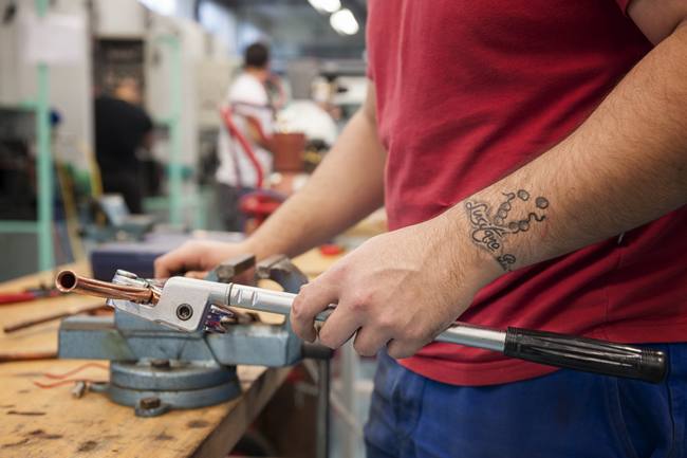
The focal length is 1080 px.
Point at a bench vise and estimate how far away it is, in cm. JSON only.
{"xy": [185, 349], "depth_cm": 92.7}
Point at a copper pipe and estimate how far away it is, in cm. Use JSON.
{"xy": [104, 289], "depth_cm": 78.9}
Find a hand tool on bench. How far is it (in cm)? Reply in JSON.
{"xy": [225, 296], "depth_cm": 81.0}
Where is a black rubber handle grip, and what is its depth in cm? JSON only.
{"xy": [586, 353], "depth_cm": 74.8}
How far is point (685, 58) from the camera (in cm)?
71.4
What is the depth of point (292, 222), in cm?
109.4
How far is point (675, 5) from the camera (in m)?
0.730
